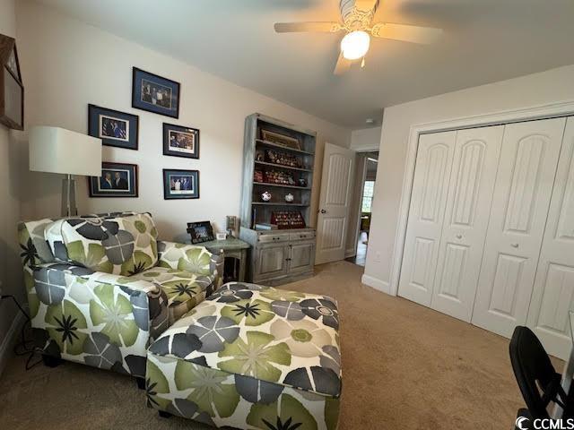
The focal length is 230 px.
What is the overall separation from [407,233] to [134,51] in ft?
11.0

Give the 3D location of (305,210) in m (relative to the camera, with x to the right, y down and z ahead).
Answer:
(0.28, -0.07, 3.42)

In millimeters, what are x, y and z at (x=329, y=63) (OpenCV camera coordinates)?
(375, -1338, 2002)

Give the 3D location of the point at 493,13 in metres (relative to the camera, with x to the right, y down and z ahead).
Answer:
(1.23, -1.20, 1.35)

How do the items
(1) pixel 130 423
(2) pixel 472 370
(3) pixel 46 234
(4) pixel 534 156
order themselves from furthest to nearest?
1. (4) pixel 534 156
2. (2) pixel 472 370
3. (3) pixel 46 234
4. (1) pixel 130 423

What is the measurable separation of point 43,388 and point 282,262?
2.05 metres

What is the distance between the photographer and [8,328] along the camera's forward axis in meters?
1.44

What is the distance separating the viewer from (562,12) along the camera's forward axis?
4.25ft

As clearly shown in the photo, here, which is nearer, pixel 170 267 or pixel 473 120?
pixel 170 267

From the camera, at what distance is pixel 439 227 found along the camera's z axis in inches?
98.8

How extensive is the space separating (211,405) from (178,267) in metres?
1.10

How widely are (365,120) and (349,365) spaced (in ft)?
10.5

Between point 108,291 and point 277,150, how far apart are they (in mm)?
2415

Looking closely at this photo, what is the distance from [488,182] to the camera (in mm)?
2209

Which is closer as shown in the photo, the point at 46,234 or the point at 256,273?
the point at 46,234

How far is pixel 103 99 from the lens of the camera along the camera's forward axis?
6.30 feet

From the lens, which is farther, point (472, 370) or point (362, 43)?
point (472, 370)

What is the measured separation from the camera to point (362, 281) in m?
3.15

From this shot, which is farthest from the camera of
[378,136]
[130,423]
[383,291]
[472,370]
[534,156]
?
[378,136]

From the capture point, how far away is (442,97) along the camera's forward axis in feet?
8.03

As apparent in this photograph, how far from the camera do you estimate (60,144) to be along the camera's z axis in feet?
4.65

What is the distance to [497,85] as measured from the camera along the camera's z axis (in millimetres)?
2107

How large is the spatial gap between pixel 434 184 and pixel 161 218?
9.75 feet
